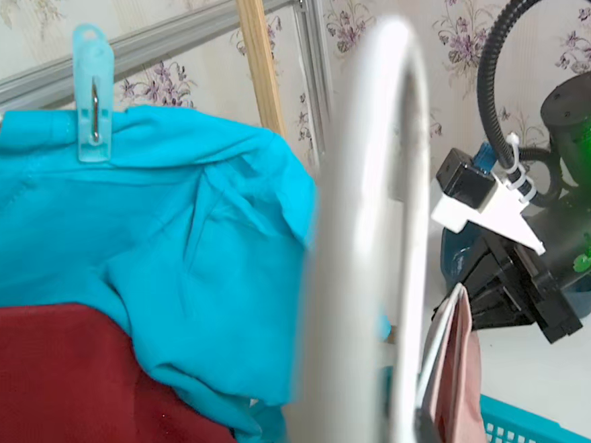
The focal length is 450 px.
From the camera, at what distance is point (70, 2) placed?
1.942 feet

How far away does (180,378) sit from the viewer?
0.27 meters

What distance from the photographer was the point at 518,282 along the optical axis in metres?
0.32

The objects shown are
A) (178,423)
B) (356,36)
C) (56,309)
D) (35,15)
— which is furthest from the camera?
(356,36)

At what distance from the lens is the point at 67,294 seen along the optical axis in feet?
0.78

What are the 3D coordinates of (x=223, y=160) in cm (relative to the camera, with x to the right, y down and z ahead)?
(-3.6, -3.3, 26.7)

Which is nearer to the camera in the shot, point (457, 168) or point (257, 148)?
point (257, 148)

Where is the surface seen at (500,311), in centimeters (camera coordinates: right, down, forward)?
(16.6, 6.9, 34.3)

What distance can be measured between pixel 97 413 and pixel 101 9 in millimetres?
525

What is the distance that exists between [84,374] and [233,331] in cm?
7.5

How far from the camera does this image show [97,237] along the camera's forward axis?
0.25m

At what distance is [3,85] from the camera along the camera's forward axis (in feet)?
1.79

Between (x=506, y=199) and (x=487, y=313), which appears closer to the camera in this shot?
(x=506, y=199)

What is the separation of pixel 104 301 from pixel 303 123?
78.2 cm

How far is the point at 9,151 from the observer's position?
0.22 meters

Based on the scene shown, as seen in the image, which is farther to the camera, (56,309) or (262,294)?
(262,294)

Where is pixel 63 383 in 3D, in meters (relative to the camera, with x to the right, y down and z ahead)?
(-0.096, 0.064, 0.234)

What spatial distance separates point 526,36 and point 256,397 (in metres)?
0.65

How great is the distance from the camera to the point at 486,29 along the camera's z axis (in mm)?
684

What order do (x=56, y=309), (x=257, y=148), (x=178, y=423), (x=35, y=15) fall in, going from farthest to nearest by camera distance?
(x=35, y=15) → (x=178, y=423) → (x=257, y=148) → (x=56, y=309)

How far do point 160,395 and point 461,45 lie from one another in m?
0.69

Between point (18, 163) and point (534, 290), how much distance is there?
0.31 meters

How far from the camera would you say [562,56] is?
0.63m
